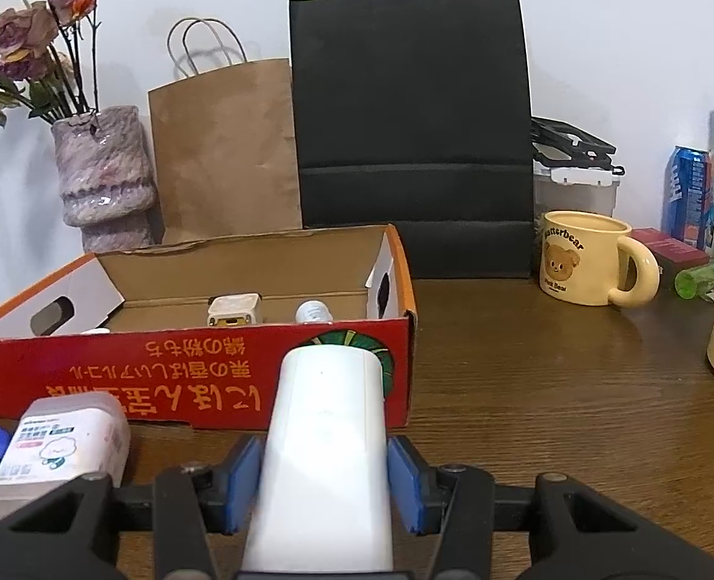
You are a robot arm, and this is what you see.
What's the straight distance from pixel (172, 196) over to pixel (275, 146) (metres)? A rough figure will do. 0.16 metres.
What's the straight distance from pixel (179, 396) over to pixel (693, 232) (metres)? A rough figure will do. 0.65 metres.
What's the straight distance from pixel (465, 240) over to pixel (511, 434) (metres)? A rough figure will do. 0.28 metres.
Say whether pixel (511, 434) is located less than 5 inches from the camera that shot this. Nope.
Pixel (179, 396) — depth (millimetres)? 253 millimetres.
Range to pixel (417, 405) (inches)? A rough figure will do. 11 inches.
